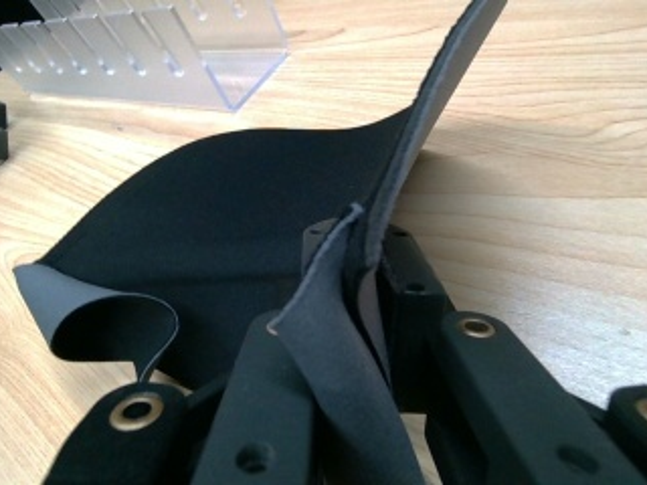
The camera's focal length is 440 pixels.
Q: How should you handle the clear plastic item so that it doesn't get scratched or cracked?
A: Grip it gently, without squeezing hard.
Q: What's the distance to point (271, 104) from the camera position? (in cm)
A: 26.1 cm
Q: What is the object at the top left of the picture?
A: It is a clear plastic rack or holder with a row of slots along its side.
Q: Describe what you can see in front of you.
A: Your black gripper fingers are at the bottom of the view, with a flexible sheet, black on one side and grey on the other, bent and folded between them. The sheet lies partly on a light wood-grain surface. Behind it is a clear plastic holder with slots, and a bit of something dark shows at the left edge.
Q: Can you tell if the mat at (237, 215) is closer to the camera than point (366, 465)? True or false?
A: false
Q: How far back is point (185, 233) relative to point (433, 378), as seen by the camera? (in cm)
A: 12.8 cm
